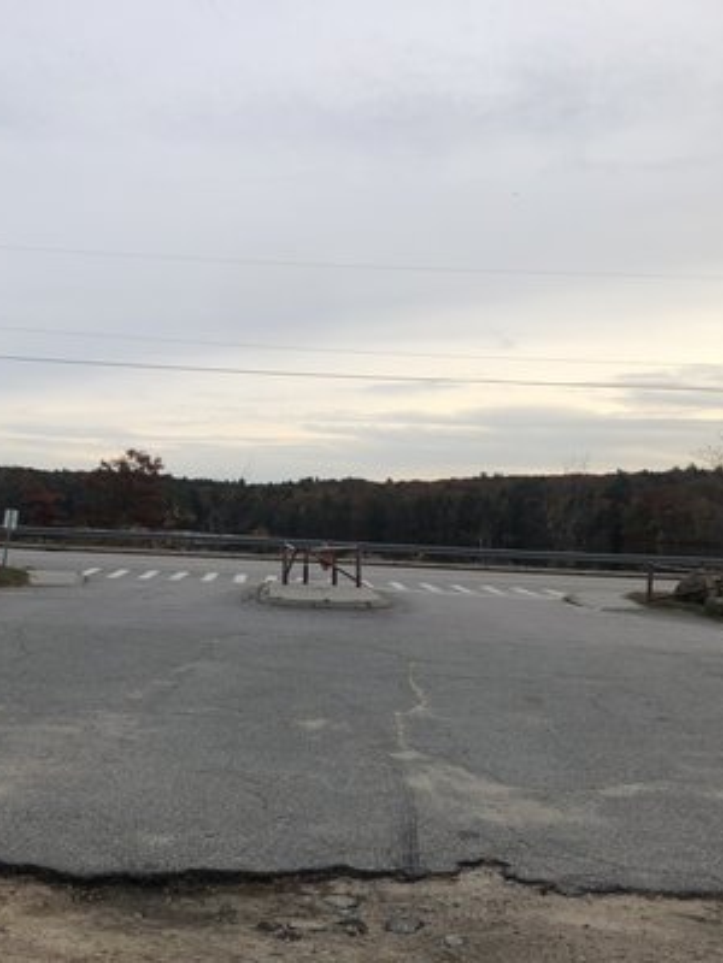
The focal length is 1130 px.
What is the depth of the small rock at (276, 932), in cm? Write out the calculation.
Edge pixels: (254, 928), (304, 933)
Physical size ≈ 21.5 cm
Size in pixels = sqrt((304 - 254)^2 + (933 - 928)^2) = 50 px
Distance from the camera = focal length * physical size / size in pixels = 1130 * 21.5 / 50 = 485.9 cm
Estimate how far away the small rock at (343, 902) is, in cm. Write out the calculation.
Edge pixels: (324, 900), (358, 900)
Physical size ≈ 15.9 cm
Size in pixels = 358 - 324 = 34 px
Distance from the camera = focal length * physical size / size in pixels = 1130 * 15.9 / 34 = 528.4 cm
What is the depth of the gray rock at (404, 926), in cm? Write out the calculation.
Edge pixels: (384, 924), (423, 926)
Physical size ≈ 17.2 cm
Size in pixels = sqrt((423 - 384)^2 + (926 - 924)^2) = 39 px
Distance from the camera = focal length * physical size / size in pixels = 1130 * 17.2 / 39 = 498.4 cm
